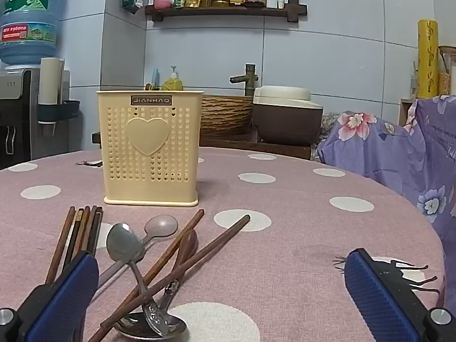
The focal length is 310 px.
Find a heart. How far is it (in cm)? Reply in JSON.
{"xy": [146, 136], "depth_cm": 38.6}
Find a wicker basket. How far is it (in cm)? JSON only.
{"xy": [223, 113], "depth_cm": 104.8}
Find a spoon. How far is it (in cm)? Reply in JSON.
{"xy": [132, 325], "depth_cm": 17.3}
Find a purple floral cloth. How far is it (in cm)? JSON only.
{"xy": [453, 154], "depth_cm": 77.4}
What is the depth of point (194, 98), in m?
0.379
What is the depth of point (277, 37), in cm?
132.5
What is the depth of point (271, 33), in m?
1.327
